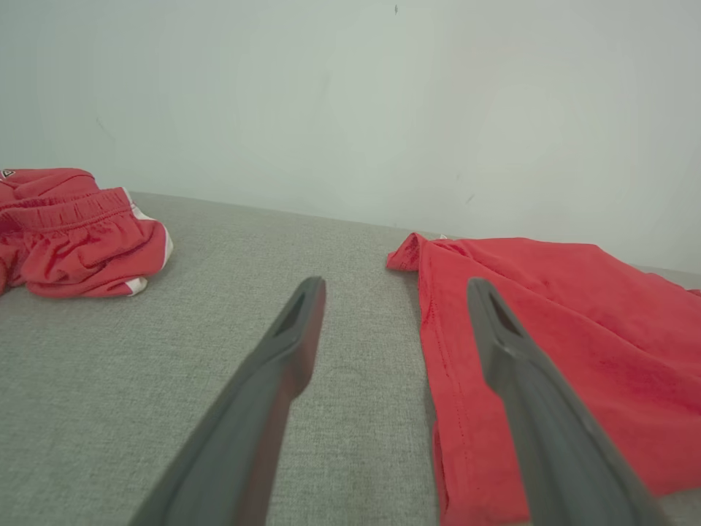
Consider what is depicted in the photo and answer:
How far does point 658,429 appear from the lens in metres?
0.19

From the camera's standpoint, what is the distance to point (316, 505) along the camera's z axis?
0.531 feet

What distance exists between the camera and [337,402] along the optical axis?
206mm

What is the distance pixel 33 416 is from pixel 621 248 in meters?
0.86

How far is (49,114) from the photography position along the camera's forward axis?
0.57 meters

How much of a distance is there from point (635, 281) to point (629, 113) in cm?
40.2

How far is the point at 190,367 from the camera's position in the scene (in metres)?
0.22

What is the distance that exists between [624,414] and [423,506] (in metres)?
0.14

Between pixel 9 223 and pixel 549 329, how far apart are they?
15.68 inches

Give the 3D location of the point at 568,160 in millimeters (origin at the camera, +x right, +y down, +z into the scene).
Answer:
(378, -179, 585)

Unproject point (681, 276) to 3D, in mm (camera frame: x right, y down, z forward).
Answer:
(503, 19, 481)

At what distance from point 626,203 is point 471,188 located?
306 mm

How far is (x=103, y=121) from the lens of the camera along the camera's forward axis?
0.57 m

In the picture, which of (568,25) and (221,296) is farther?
(568,25)

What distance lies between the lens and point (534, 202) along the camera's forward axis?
622 mm

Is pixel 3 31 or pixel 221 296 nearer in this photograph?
pixel 221 296

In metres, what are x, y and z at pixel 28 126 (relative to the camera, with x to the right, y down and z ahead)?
(-0.499, -0.212, 0.579)

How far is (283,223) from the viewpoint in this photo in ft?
1.33

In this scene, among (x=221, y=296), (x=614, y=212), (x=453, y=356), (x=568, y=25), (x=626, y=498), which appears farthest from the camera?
(x=614, y=212)

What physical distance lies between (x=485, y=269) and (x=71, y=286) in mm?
307

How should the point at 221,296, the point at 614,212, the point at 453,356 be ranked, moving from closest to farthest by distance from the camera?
the point at 453,356 < the point at 221,296 < the point at 614,212

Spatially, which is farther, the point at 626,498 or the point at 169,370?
the point at 169,370

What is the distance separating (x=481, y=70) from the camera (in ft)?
1.73
